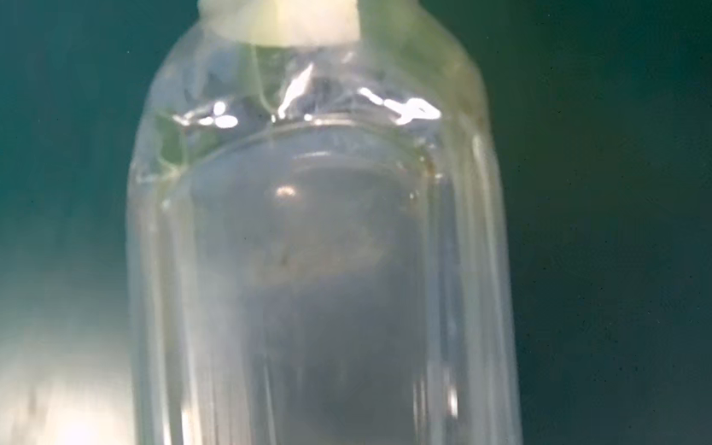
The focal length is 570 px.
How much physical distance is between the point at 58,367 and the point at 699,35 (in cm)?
16.4

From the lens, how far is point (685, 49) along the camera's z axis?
131mm

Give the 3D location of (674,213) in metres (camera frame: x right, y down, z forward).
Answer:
(0.070, -0.002, 0.132)

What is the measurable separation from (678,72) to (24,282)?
15.9 centimetres

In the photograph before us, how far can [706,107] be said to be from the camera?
131 millimetres

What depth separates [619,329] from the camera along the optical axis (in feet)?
0.44

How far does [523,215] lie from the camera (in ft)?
0.43

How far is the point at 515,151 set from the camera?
132mm

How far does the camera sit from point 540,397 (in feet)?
0.44

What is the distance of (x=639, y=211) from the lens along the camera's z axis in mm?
132

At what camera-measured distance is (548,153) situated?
0.13m

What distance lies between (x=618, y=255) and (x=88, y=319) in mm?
124

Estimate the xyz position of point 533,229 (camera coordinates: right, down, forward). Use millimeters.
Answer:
(39, 1, 133)

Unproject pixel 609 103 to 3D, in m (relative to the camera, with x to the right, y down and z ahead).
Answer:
(0.056, -0.025, 0.132)

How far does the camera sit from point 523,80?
132 mm
